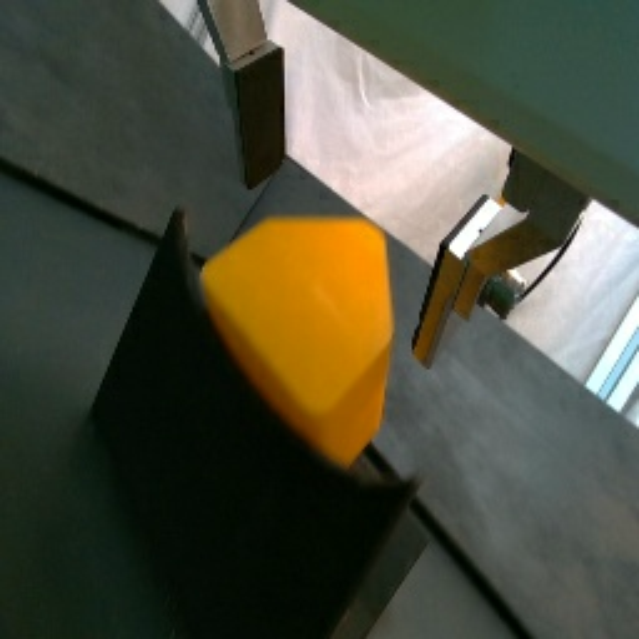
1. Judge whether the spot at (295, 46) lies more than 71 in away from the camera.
no
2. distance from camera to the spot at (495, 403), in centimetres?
36.2 cm
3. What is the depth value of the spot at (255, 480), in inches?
4.7 in
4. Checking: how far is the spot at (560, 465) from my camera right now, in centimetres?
32.9 cm
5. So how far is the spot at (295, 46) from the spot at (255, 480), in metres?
0.813 m
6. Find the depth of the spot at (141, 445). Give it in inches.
5.8 in
